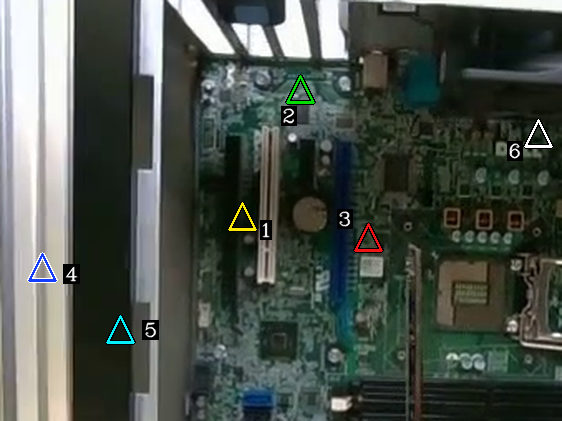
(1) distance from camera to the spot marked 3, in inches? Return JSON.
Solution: {"estimate_in": 14.7}
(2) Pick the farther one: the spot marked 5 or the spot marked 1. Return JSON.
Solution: {"estimate": "spot marked 1"}
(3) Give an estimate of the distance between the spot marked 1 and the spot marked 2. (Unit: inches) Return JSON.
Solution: {"estimate_in": 3.1}
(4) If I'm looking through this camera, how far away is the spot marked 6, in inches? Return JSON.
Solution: {"estimate_in": 14.4}
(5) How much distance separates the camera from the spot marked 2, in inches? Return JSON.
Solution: {"estimate_in": 14.9}
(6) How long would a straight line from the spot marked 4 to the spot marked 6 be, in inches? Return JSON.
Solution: {"estimate_in": 11.8}
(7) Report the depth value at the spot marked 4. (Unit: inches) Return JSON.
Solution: {"estimate_in": 15.9}
